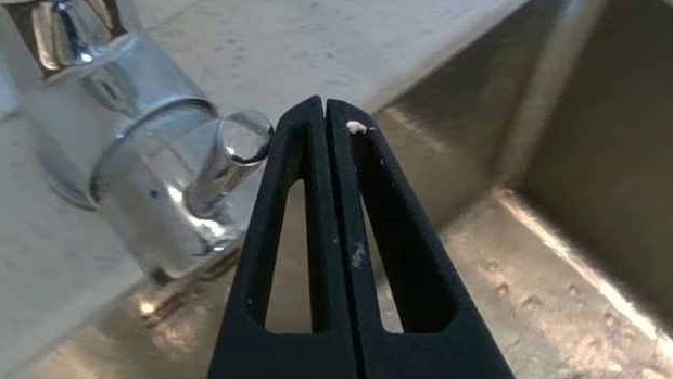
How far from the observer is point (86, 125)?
0.577 ft

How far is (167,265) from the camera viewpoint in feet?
0.580

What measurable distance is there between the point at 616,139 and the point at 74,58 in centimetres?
31.0

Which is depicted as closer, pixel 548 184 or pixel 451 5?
pixel 451 5

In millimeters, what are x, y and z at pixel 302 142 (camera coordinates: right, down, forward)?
(-6, -8, 123)

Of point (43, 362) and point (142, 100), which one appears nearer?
point (142, 100)

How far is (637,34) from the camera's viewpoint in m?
0.350

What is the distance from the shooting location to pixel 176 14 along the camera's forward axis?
11.52 inches

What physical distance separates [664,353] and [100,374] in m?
0.351

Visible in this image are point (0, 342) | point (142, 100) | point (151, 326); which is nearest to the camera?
point (142, 100)

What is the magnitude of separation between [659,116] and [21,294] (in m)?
0.309

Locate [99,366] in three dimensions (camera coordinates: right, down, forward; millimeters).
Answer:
(-91, 68, 267)

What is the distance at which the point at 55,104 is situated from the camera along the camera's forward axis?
7.05 inches

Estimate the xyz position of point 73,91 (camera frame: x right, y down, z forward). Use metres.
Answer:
(-0.069, -0.026, 0.178)

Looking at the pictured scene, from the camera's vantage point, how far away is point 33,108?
7.26 inches

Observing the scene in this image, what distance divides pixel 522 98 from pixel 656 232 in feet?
0.350

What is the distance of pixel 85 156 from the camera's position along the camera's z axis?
0.175 meters

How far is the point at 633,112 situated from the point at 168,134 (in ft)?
0.929

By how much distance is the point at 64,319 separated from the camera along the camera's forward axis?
236 mm

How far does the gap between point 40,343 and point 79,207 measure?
1.99 inches

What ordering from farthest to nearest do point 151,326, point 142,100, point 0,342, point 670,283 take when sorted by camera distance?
point 670,283 → point 151,326 → point 0,342 → point 142,100

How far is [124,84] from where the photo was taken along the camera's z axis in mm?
182
